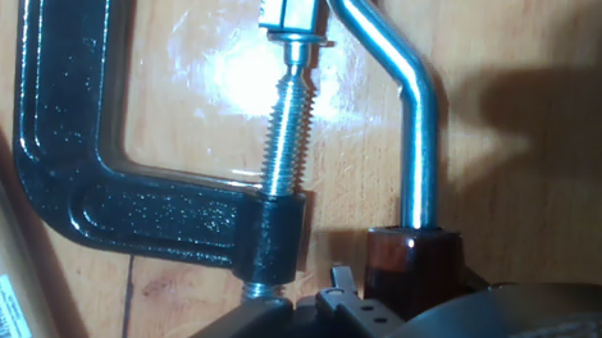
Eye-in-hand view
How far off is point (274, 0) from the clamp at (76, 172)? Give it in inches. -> 4.5
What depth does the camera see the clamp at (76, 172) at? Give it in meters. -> 0.255
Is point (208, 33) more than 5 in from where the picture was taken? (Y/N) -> Y
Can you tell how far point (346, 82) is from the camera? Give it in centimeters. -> 25.2
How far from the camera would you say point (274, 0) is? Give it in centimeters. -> 22.7
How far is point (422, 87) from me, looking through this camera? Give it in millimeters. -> 195
